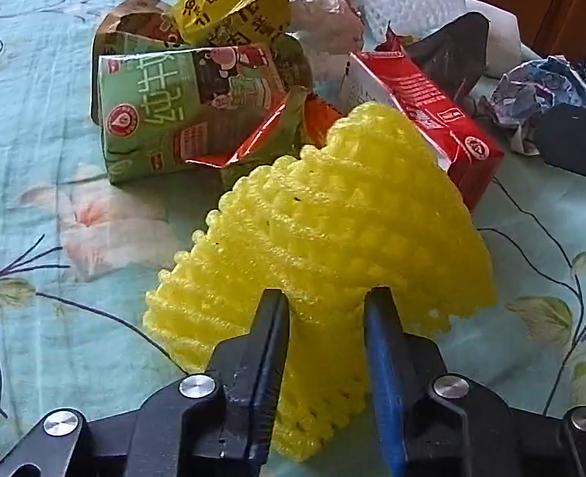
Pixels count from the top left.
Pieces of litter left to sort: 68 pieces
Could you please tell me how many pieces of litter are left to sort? There are 68 pieces of litter left to sort.
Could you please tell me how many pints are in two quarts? Four pints
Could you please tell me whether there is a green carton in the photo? Yes, there is.
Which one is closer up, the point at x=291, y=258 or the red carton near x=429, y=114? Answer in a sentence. In the depth comparison of the point at x=291, y=258 and the red carton near x=429, y=114, the closer one is the point at x=291, y=258.
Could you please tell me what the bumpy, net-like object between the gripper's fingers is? A foam fruit net
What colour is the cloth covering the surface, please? Light blue
